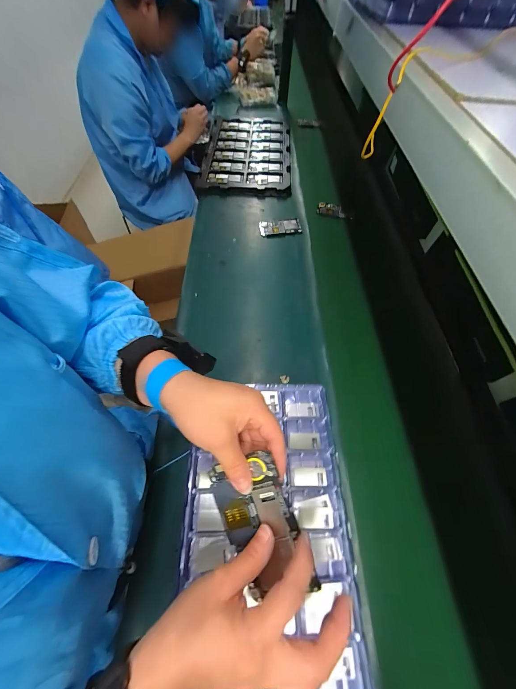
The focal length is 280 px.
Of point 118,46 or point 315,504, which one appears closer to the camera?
point 315,504

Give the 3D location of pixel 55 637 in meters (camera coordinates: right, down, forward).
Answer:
(-0.129, 0.186, 0.187)

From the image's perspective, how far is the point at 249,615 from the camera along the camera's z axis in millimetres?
195

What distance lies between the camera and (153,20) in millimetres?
765

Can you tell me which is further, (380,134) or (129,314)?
(380,134)

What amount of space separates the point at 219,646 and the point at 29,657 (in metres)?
0.109

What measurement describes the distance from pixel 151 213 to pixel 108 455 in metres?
1.092

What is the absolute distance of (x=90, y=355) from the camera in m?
0.265

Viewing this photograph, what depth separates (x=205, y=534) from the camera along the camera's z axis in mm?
356

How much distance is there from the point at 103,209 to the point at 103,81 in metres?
0.977

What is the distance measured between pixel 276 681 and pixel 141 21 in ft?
4.340

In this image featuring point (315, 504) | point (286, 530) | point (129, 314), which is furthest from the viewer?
point (315, 504)

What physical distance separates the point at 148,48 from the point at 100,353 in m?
1.092

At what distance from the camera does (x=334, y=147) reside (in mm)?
1220

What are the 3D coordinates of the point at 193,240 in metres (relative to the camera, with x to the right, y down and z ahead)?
(-0.187, -0.305, 0.809)

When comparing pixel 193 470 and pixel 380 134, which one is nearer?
pixel 193 470

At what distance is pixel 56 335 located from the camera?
8.86 inches

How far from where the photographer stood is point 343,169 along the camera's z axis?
48.66 inches

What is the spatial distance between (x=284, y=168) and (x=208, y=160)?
11.04 inches

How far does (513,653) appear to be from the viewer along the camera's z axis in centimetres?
49.0

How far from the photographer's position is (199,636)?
19.3cm

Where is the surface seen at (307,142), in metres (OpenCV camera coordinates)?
(0.239, -0.955, 1.282)

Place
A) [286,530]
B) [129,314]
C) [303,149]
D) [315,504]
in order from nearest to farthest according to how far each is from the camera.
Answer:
[286,530] → [129,314] → [315,504] → [303,149]
